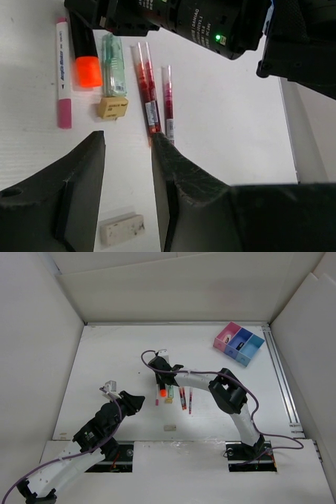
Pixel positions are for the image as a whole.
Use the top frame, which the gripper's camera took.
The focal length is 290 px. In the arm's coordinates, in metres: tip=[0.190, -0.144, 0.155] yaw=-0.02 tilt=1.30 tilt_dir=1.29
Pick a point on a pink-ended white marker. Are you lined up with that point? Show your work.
Pink-ended white marker: at (62, 83)
Spot straight below the gripper: (16, 163)
Gap right in the picture ≈ 0.035 m
Gap up in the picture ≈ 0.084 m
Picture right, in the arm's axes = (cos(yaw), sin(yaw)) = (cos(-0.02), sin(-0.02)) = (1.000, -0.020)
Picture up, in the arm's axes = (-sin(yaw), cos(yaw)) = (0.020, 1.000)
Move = gap right × picture right + gap up × picture up = 0.035 × (1.000, -0.020) + 0.084 × (0.020, 1.000) = (0.037, 0.083) m
New position = tip + move = (0.190, -0.144) + (0.037, 0.083) = (0.227, -0.061) m
Length of the move = √(0.037² + 0.083²) = 0.091 m
Lined up (within 0.02 m)? 0.091 ≥ 0.02, so no
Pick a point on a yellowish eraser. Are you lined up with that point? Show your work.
Yellowish eraser: at (112, 107)
Spot straight below the gripper: (16, 163)
Gap right in the picture ≈ 0.093 m
Gap up in the picture ≈ 0.066 m
Picture right, in the arm's axes = (cos(yaw), sin(yaw)) = (cos(-0.02), sin(-0.02)) = (1.000, -0.020)
Picture up, in the arm's axes = (-sin(yaw), cos(yaw)) = (0.020, 1.000)
Move = gap right × picture right + gap up × picture up = 0.093 × (1.000, -0.020) + 0.066 × (0.020, 1.000) = (0.094, 0.064) m
New position = tip + move = (0.190, -0.144) + (0.094, 0.064) = (0.284, -0.080) m
Length of the move = √(0.094² + 0.064²) = 0.114 m
Lined up (within 0.02 m)? 0.114 ≥ 0.02, so no
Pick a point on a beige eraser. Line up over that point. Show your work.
Beige eraser: at (121, 230)
Spot straight below the gripper: (16, 163)
Gap right in the picture ≈ 0.118 m
Gap up in the picture ≈ -0.064 m
Picture right, in the arm's axes = (cos(yaw), sin(yaw)) = (cos(-0.02), sin(-0.02)) = (1.000, -0.020)
Picture up, in the arm's axes = (-sin(yaw), cos(yaw)) = (0.020, 1.000)
Move = gap right × picture right + gap up × picture up = 0.118 × (1.000, -0.020) + (-0.064) × (0.020, 1.000) = (0.117, -0.066) m
New position = tip + move = (0.190, -0.144) + (0.117, -0.066) = (0.307, -0.210) m
Length of the move = √(0.117² + (-0.066)²) = 0.134 m
Lined up to begin with (within 0.02 m)? 0.134 ≥ 0.02, so no
